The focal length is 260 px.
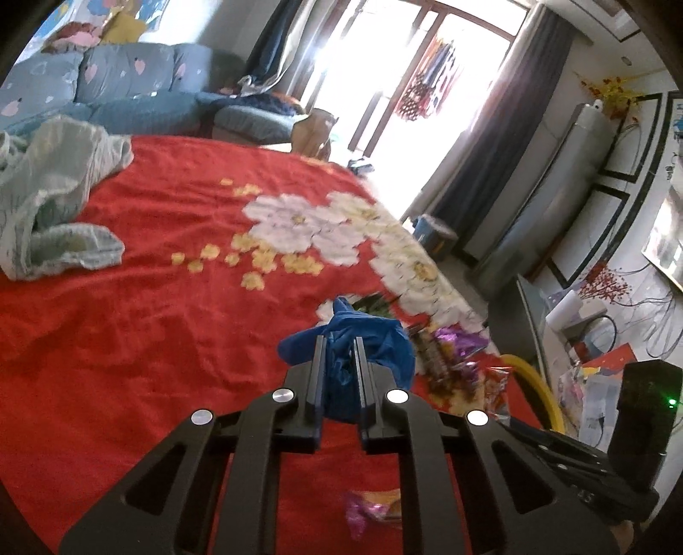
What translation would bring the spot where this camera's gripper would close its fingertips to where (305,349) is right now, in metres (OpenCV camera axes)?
(-0.020, 0.005, 0.016)

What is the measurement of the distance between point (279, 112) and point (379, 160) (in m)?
1.19

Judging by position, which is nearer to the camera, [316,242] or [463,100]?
[316,242]

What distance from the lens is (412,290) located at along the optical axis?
32.0 cm

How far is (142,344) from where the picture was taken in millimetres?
137

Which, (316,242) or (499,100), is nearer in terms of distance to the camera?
(316,242)

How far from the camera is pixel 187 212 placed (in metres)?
0.26

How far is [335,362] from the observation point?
11.9 centimetres

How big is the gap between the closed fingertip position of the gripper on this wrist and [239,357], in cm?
8.2

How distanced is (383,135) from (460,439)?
2761 mm

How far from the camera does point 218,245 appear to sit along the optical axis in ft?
0.79

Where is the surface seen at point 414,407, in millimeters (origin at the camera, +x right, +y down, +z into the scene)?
(24, 40, 73)

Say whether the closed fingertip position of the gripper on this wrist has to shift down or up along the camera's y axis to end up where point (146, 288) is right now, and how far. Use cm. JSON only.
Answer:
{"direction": "up", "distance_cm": 2.8}

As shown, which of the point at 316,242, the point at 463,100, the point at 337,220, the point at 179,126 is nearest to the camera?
the point at 316,242

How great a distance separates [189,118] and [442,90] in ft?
7.97

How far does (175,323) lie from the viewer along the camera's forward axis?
0.528ft

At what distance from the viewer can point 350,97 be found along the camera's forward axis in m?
2.13

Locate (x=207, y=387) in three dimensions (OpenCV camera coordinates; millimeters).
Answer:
(-84, 68, 142)

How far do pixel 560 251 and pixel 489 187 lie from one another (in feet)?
2.47

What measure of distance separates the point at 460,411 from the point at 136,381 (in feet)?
0.87

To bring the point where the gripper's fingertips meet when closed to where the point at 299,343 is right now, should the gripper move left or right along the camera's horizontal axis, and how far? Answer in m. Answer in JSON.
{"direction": "left", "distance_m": 0.023}

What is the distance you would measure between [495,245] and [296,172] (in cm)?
179.7

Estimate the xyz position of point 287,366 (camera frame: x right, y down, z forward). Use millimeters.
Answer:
(-38, 63, 182)

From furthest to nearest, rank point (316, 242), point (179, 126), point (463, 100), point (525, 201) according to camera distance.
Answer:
point (463, 100), point (525, 201), point (179, 126), point (316, 242)

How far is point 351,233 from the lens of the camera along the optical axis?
36.9 centimetres

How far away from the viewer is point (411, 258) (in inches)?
14.80

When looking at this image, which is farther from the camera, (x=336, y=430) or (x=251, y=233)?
(x=251, y=233)
